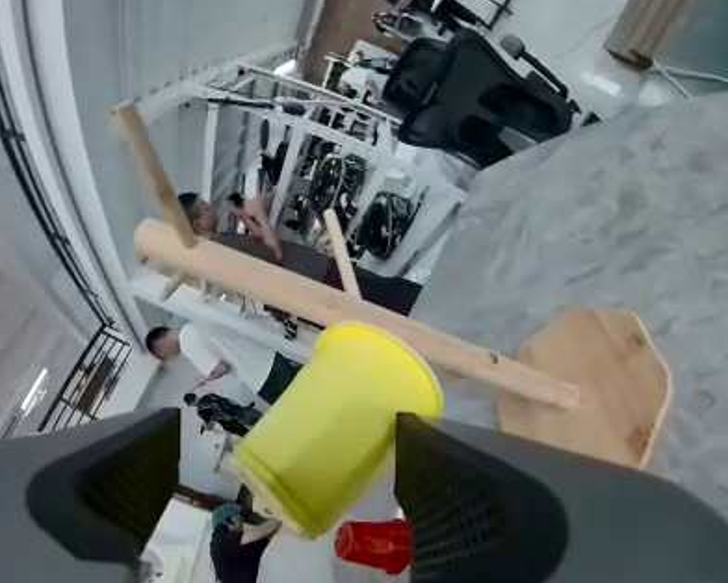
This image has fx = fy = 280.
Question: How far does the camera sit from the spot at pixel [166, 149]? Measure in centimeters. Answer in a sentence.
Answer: The camera is separated from the spot at pixel [166, 149] by 222.5 centimeters.

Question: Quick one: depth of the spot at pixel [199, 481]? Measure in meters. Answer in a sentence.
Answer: Seen from the camera, the spot at pixel [199, 481] lies at a depth of 3.675 meters.

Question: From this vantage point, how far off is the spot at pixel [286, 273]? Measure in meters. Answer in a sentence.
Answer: The camera sees the spot at pixel [286, 273] at a depth of 0.139 meters.

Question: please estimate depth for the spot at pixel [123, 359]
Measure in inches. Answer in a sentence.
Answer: Seen from the camera, the spot at pixel [123, 359] lies at a depth of 142.4 inches.

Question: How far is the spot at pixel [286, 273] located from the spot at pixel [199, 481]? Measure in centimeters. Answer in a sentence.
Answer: The straight-line distance between the spot at pixel [286, 273] and the spot at pixel [199, 481] is 544.9 centimeters.

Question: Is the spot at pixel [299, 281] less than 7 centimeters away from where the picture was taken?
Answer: no

